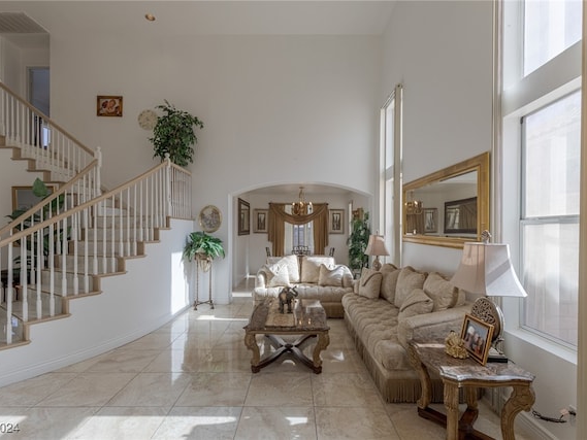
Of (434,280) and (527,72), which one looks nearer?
(527,72)

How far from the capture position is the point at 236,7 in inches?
233

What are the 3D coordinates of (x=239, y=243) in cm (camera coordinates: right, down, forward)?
(-153, 68, 935)

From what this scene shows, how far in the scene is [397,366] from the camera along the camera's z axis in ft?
9.23

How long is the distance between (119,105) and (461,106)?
641 cm

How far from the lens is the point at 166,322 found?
17.2 ft

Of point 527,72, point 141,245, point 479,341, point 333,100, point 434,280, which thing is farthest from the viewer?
point 333,100

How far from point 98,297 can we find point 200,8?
17.1 feet

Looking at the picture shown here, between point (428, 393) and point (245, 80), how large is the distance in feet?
20.5

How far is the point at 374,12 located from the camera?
5.98m

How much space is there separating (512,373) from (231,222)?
225 inches

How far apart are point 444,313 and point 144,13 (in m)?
7.04

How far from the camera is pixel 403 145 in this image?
204 inches

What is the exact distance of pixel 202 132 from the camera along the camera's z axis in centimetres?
672

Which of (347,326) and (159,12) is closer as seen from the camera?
(347,326)

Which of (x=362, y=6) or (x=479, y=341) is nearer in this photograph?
(x=479, y=341)

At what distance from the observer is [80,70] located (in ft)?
22.0

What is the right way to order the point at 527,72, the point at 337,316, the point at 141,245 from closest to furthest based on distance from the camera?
the point at 527,72, the point at 141,245, the point at 337,316

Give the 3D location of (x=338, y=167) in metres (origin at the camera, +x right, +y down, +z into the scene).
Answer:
(0.93, -1.08, 6.75)

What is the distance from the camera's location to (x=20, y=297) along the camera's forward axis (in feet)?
15.0

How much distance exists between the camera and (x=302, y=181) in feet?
22.1

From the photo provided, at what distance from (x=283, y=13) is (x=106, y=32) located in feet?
12.1

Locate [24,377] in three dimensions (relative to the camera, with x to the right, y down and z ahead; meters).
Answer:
(-2.66, 1.56, 3.22)
